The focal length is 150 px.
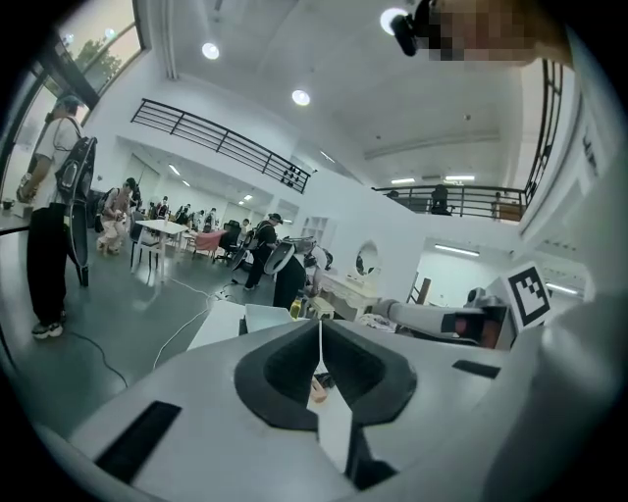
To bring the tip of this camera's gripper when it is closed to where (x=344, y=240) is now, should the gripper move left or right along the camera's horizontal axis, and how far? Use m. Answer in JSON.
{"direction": "right", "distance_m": 0.538}

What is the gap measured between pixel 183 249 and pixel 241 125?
3.844 meters

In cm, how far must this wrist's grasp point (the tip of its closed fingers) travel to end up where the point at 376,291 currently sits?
234.1

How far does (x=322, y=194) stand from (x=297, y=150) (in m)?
3.173

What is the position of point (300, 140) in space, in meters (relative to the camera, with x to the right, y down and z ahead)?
(-0.628, -4.083, 4.857)

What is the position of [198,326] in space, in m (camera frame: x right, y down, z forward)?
(-1.255, 0.824, 1.213)

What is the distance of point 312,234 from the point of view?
11.154ft

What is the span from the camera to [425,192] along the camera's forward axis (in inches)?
142.11

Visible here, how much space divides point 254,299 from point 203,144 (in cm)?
412.4

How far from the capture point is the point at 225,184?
13.738 ft

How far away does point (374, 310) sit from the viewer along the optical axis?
1943mm

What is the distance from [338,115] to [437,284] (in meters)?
6.089

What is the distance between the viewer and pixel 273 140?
13.079 ft

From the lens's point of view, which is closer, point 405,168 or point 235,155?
point 235,155

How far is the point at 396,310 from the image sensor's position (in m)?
0.152

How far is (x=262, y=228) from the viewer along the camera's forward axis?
221.6 cm

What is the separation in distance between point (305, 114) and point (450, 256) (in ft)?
20.100

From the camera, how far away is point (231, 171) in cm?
345.8

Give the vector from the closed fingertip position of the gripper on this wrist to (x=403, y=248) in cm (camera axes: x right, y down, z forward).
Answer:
(128.3, -5.2, 192.3)

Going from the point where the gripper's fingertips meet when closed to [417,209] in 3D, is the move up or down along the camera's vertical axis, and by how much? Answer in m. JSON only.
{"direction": "up", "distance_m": 1.123}

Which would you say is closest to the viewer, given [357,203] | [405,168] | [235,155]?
[357,203]

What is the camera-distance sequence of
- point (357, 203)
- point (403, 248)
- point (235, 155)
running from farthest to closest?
point (235, 155) > point (357, 203) > point (403, 248)

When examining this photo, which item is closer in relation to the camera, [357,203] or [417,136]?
[357,203]

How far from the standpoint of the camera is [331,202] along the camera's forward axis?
352.9 centimetres

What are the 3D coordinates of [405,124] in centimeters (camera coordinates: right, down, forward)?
(282.9, -400.0, 347.7)

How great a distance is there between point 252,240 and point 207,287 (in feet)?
3.590

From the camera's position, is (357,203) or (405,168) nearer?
(357,203)
